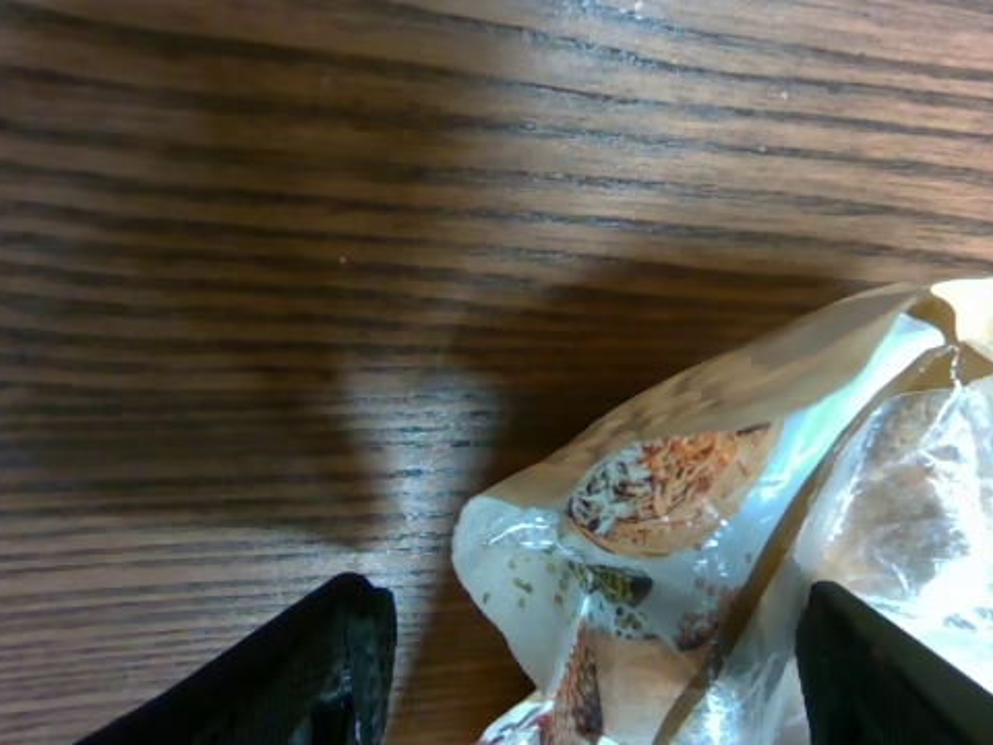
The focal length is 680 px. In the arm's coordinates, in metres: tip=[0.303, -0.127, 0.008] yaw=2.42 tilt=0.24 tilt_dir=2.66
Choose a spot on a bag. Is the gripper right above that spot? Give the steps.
Bag: pixel (679, 497)
Going straight down, the gripper lands at: (581, 612)
Gap right in the image ~ 0.011 m
Gap up in the image ~ 0.022 m
Image right, in the arm's axes = (cos(yaw), sin(yaw)) = (cos(2.42), sin(2.42)) = (-0.751, 0.661)
Image up, in the arm's axes = (-sin(yaw), cos(yaw)) = (-0.661, -0.751)
Move = gap right * image right + gap up * image up = 0.011 * (-0.751, 0.661) + 0.022 * (-0.661, -0.751) = (-0.023, -0.009) m
Target = tip + move = (0.303, -0.127) + (-0.023, -0.009) = (0.280, -0.136) m
Distance to move = sqrt((-0.023)**2 + (-0.009)**2) = 0.025 m
Lined up (within 0.02 m)? 0.025 >= 0.02, so no
